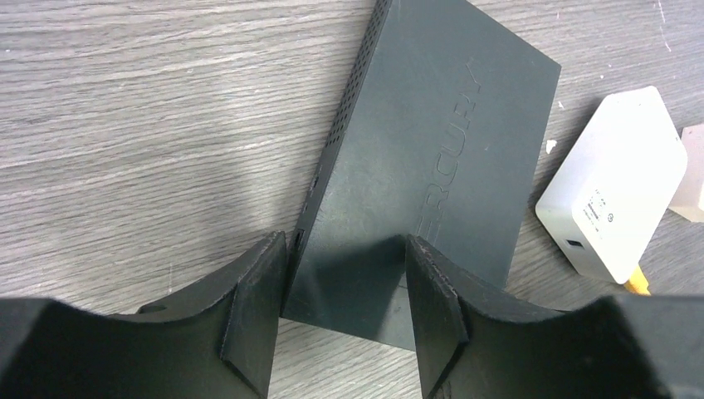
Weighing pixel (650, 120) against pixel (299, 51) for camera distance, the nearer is pixel (299, 51).
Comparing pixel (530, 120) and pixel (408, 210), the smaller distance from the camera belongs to pixel (408, 210).
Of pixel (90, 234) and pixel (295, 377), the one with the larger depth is pixel (295, 377).
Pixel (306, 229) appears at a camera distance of 0.141 m.
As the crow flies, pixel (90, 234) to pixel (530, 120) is 0.196 m.
